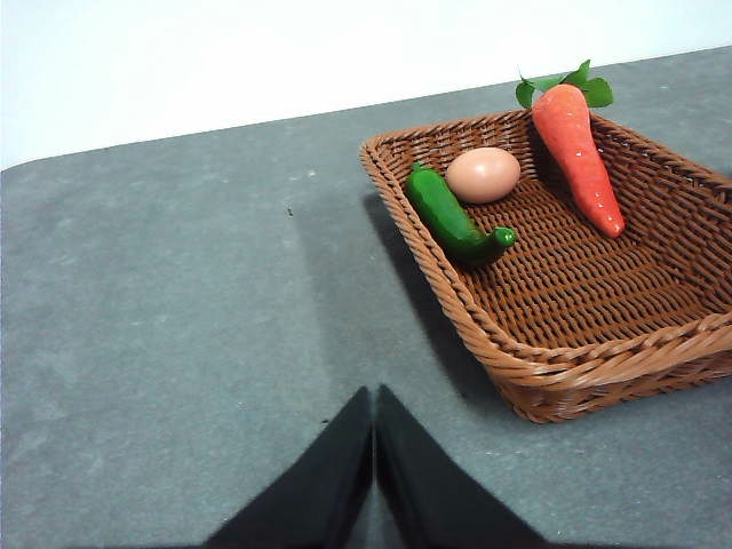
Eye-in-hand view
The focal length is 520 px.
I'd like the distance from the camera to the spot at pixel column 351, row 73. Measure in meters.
0.712 m
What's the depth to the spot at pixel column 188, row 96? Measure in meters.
0.682 m
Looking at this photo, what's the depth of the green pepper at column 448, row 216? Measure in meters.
0.362 m
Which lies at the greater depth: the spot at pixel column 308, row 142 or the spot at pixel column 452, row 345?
the spot at pixel column 308, row 142
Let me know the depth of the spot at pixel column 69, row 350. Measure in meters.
0.347 m
